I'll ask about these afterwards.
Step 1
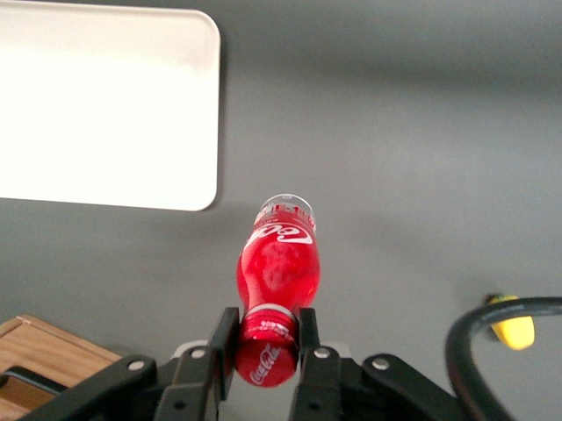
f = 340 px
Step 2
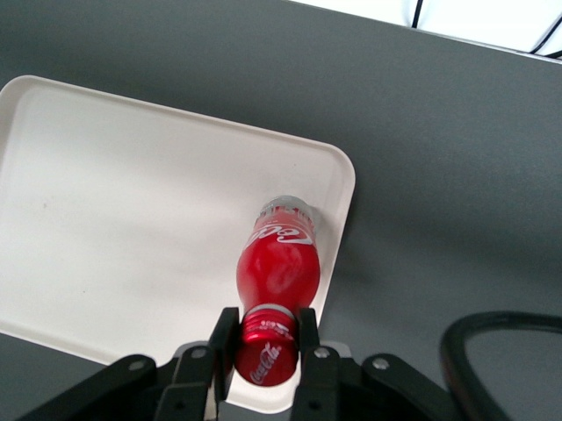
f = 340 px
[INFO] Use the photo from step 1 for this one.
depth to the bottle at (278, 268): 18.1 centimetres.
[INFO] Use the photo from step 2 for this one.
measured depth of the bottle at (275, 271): 17.9 centimetres.
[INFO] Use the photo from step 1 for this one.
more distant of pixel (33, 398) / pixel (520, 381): Pixel (520, 381).
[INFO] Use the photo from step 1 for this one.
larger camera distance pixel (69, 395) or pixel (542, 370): Pixel (542, 370).
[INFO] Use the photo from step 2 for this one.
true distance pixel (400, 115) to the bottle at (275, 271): 23.6 centimetres.
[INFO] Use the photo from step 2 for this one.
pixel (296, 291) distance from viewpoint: 17.7 centimetres.
